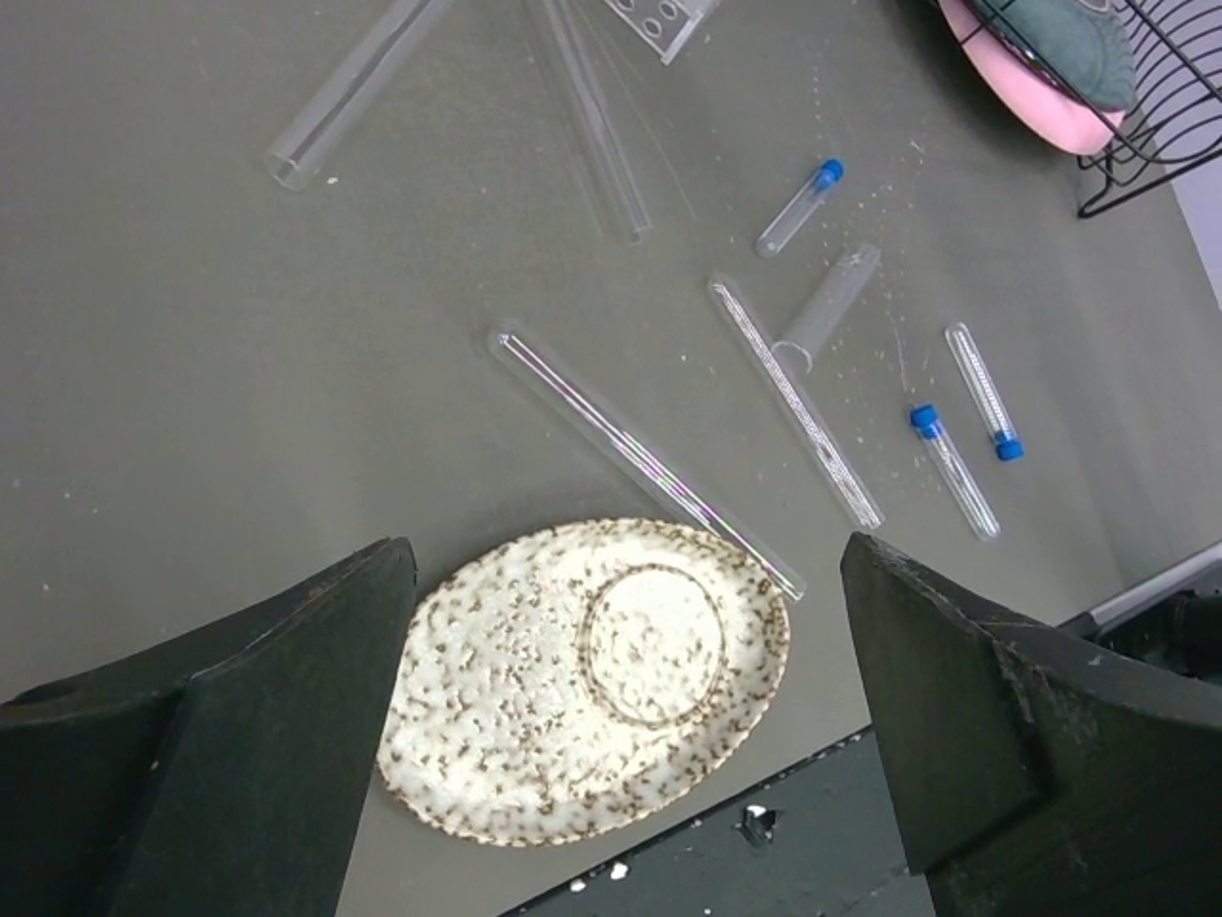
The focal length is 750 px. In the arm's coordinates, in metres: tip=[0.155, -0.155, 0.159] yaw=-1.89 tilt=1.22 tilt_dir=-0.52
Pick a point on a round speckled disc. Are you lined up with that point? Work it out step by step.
Round speckled disc: pixel (587, 669)
Going straight down, the gripper lands at: (449, 614)
Error right in the picture ≈ 0.057 m
Error up in the picture ≈ -0.018 m
Picture right, in the arm's axes = (cos(yaw), sin(yaw)) = (cos(-1.89), sin(-1.89)) = (-0.314, -0.949)
Picture up, in the arm's axes = (-sin(yaw), cos(yaw)) = (0.949, -0.314)
Move = error right × picture right + error up × picture up = 0.057 × (-0.314, -0.949) + (-0.018) × (0.949, -0.314) = (-0.035, -0.048) m
Goal = tip + move = (0.155, -0.155) + (-0.035, -0.048) = (0.120, -0.203) m
Distance to move = √((-0.035)² + (-0.048)²) = 0.059 m
Lined up (within 0.02 m)? 0.059 ≥ 0.02, so no
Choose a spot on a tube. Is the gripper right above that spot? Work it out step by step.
Tube: pixel (337, 106)
Going straight down, the gripper lands at: (449, 614)
Error right in the picture ≈ -0.061 m
Error up in the picture ≈ 0.204 m
Picture right, in the arm's axes = (cos(yaw), sin(yaw)) = (cos(-1.89), sin(-1.89)) = (-0.314, -0.949)
Picture up, in the arm's axes = (-sin(yaw), cos(yaw)) = (0.949, -0.314)
Move = error right × picture right + error up × picture up = -0.061 × (-0.314, -0.949) + 0.204 × (0.949, -0.314) = (0.213, -0.006) m
Goal = tip + move = (0.155, -0.155) + (0.213, -0.006) = (0.368, -0.161) m
Distance to move = √(0.213² + (-0.006)²) = 0.213 m
Lined up (within 0.02 m)? 0.213 ≥ 0.02, so no
